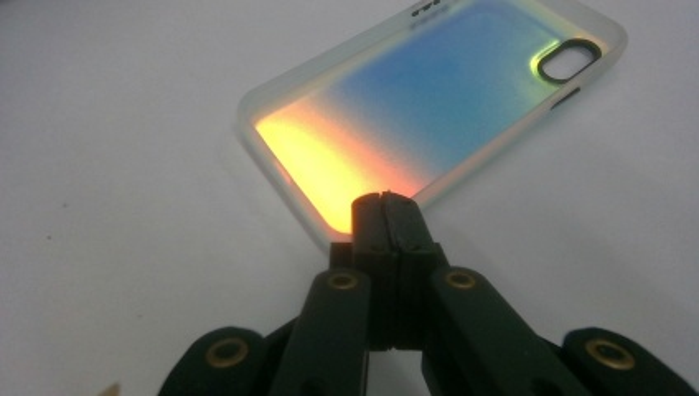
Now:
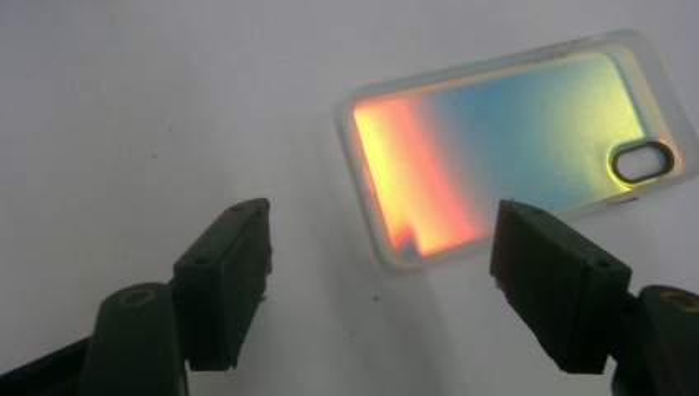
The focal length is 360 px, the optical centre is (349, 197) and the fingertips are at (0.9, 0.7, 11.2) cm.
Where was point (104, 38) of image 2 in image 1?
out of view
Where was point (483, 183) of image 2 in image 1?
[414, 137]
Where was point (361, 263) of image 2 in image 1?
[298, 253]
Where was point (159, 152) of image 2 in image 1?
[54, 231]
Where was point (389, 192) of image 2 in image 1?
[312, 179]
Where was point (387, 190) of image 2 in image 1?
[309, 178]
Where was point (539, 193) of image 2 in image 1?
[477, 125]
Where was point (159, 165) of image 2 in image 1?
[57, 246]
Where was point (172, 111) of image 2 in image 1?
[65, 187]
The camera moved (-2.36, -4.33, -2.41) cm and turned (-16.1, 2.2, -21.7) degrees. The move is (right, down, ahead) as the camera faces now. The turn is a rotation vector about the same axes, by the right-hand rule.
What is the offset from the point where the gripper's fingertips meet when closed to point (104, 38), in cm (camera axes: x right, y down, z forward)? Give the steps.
Match in image 1: out of view, so can't triangulate
Depth ≈ 14.0 cm
Right of the camera = (x − centre x) × depth ÷ focal length = (104 − 349) × 14.0 ÷ 360 = -9.5 cm
Down from the camera = (y − centre y) × depth ÷ focal length = (38 − 197) × 14.0 ÷ 360 = -6.2 cm
Offset = (right, down, depth) − fingertips = (-9.5, -6.2, 14.0) − (0.9, 0.7, 11.2) = (-10.4, -6.9, 2.8) cm
Is that point where the fingertips would close? no
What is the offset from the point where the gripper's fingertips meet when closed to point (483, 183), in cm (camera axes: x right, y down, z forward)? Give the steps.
Match in image 1: (414, 137)
Lens distortion: small
With the camera's turn undone = (414, 137) rotated by (16.1, -2.2, 21.7) degrees = (443, 58)
Parallax in y = 58 − 183 = -125 px
Pixels from centre = 58 − 197 = -139 px
Depth = (focal length × move down − pixels from centre × move ahead) ÷ parallax = (360 × (-4.33) − (-139) × (-2.41)) ÷ (-125) = (-1558.8 − 334.99) ÷ (-125) = -1893.79 ÷ (-125) = 15.2 cm
Right of the camera = (x − centre x) × depth ÷ focal length = (483 − 349) × 15.2 ÷ 360 = 5.7 cm
Down from the camera = (y − centre y) × depth ÷ focal length = (183 − 197) × 15.2 ÷ 360 = -0.6 cm
Offset = (right, down, depth) − fingertips = (5.7, -0.6, 15.2) − (0.9, 0.7, 11.2) = (4.8, -1.3, 4.0) cm
Is that point where the fingertips would close? no
